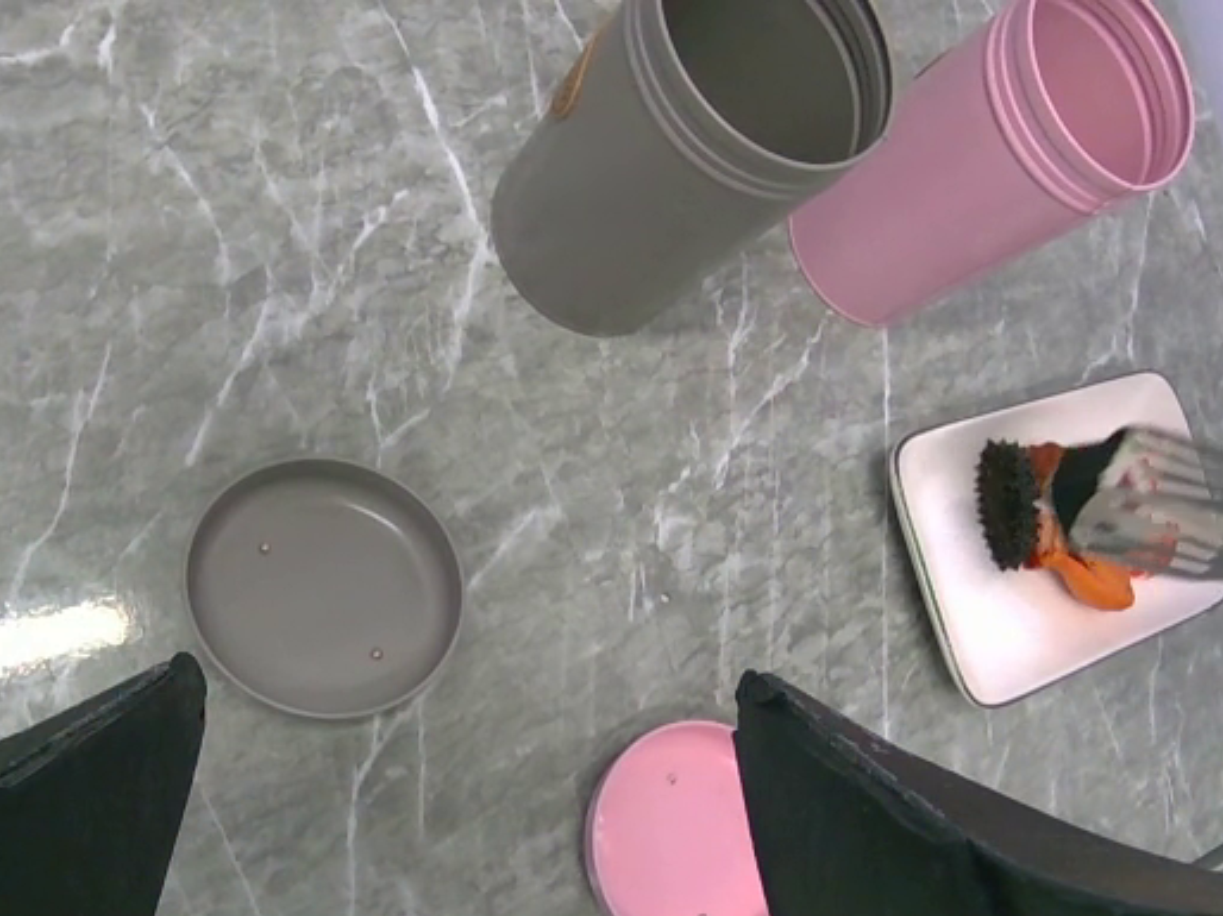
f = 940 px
The width of the grey lid seen at (x=322, y=588) is 114 millimetres.
The grey lid seen at (x=322, y=588) sits 393 millimetres from the camera.
From the viewpoint of this photo, the pink lid seen at (x=674, y=843) is 434 millimetres away.
